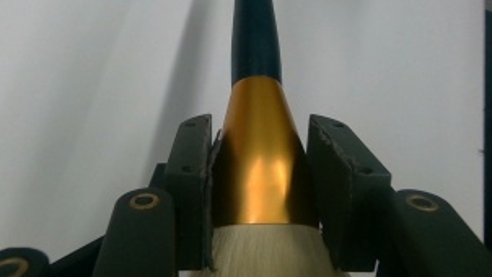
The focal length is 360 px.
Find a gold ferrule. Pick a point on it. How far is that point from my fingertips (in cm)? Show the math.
Where the fingertips would meet: pixel (259, 145), depth: about 11.4 cm
Gold ferrule: pixel (261, 175), depth: about 8.0 cm
Forward = object depth - fingertip depth = 8.0 - 11.4 = -3.4 cm
Right of the fingertips: about -0.2 cm
Down from the fingertips: about 0.4 cm
Total distance = sqrt(forward^2 + right^2 + down^2) = sqrt((-3.4)^2 + (-0.2)^2 + 0.4^2) = 3.4 cm
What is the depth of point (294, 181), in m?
0.08
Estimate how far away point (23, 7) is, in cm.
20.5
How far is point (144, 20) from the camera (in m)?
0.21
